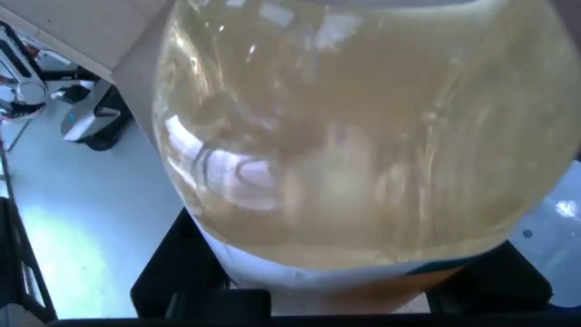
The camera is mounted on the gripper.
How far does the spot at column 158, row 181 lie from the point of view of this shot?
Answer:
Looks like 135.6 cm.
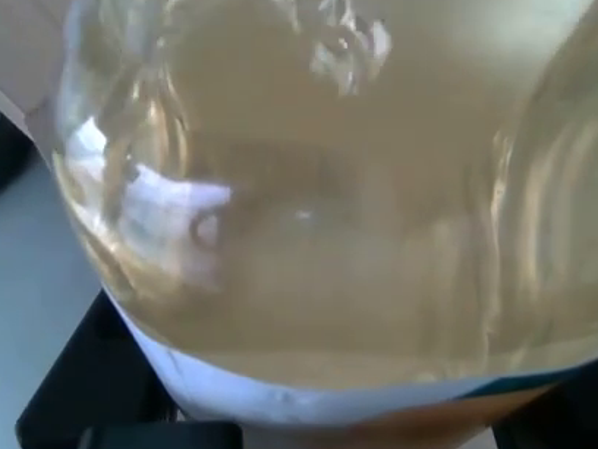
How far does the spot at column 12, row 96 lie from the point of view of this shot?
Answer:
Looks like 65.6 cm.
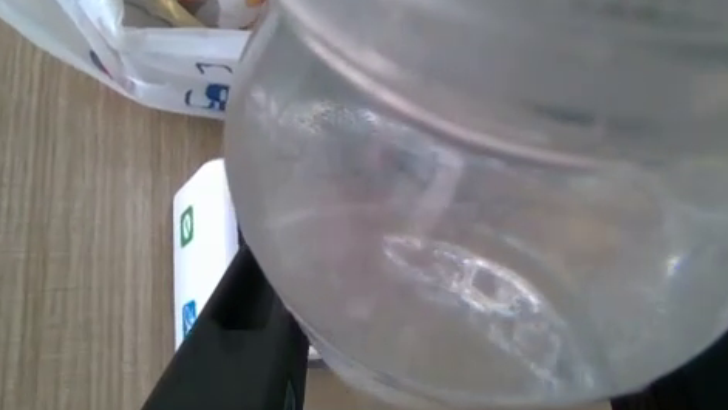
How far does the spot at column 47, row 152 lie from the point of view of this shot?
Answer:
Looks like 25.5 cm.
